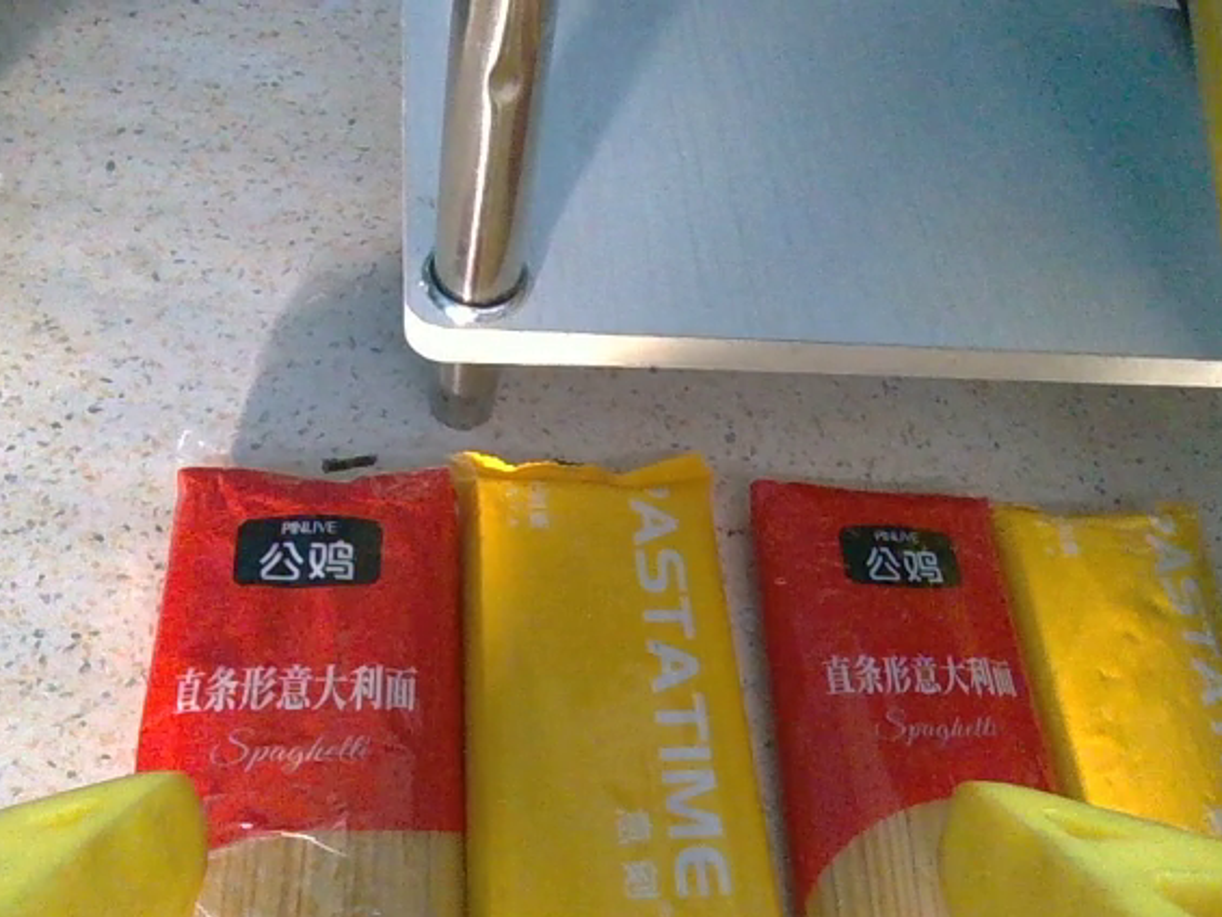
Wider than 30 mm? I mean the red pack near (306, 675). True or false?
true
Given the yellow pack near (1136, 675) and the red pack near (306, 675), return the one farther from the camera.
yellow pack
